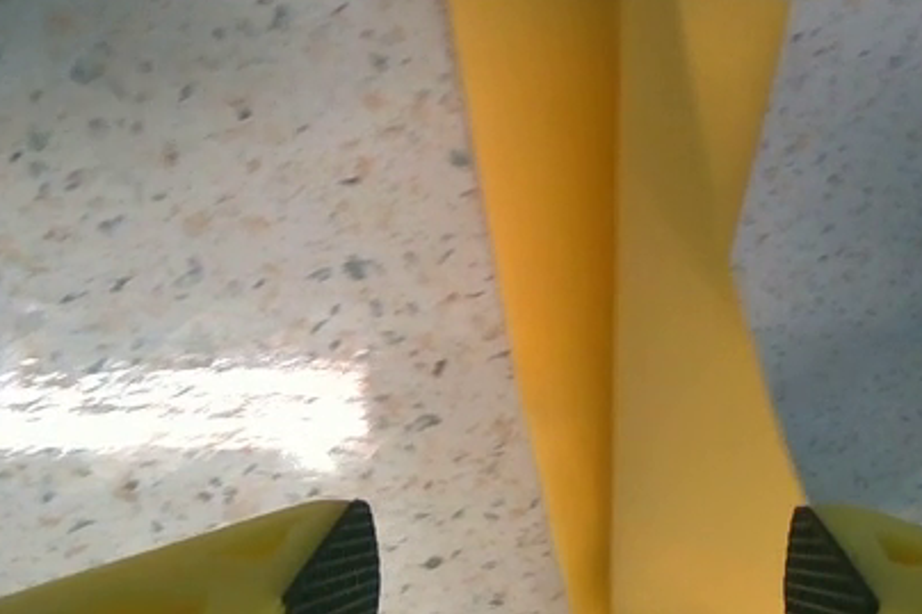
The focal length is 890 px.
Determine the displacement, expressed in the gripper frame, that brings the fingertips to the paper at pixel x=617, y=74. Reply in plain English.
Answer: That's 6 mm to the right, 21 mm up and 95 mm forward.
